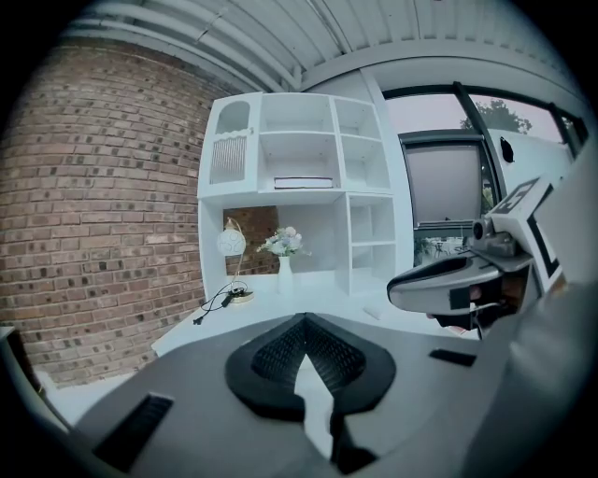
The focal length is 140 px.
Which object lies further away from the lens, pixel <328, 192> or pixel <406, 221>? pixel <406, 221>
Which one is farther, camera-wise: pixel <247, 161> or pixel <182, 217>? pixel <182, 217>
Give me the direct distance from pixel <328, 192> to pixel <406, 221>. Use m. 0.559
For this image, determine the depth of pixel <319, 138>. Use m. 0.648
